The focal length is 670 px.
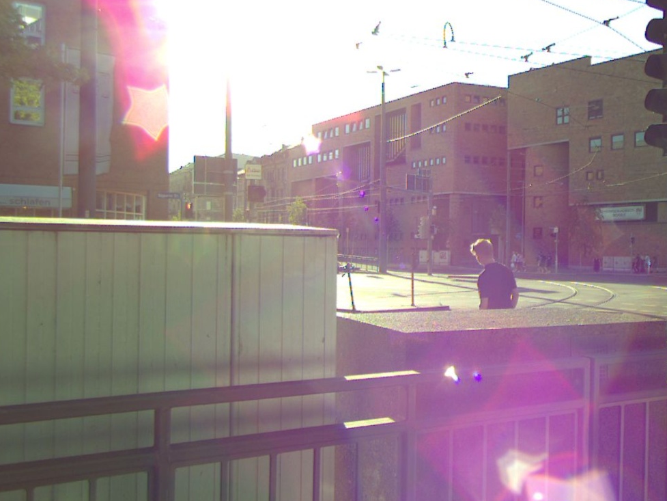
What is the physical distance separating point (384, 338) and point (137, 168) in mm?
19071

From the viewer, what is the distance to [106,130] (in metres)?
22.8

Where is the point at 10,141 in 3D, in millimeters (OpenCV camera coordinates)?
(-11935, -3877, 26079)

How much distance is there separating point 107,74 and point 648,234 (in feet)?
176

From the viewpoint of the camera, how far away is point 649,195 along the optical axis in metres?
61.3

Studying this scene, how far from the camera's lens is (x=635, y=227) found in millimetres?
62531

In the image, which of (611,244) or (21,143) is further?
(611,244)

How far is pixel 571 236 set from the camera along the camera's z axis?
6128 cm

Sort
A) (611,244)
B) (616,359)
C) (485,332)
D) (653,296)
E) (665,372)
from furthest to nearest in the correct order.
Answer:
(611,244)
(653,296)
(616,359)
(665,372)
(485,332)

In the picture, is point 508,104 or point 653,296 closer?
point 653,296

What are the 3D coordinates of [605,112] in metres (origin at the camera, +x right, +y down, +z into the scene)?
(27.19, -13.23, 64.90)

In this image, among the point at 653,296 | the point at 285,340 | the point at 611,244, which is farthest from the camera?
the point at 611,244

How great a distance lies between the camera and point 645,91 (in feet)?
16.8

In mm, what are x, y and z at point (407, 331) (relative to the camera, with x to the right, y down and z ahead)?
(1363, 1418, 12173)

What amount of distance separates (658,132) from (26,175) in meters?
25.5

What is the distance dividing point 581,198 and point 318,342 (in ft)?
180

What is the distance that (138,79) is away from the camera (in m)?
27.9

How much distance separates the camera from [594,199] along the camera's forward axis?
6712cm

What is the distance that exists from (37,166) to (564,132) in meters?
56.3

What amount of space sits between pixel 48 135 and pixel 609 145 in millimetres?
54379

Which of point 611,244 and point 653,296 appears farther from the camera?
point 611,244

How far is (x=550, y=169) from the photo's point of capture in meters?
71.6

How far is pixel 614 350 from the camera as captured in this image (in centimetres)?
1009
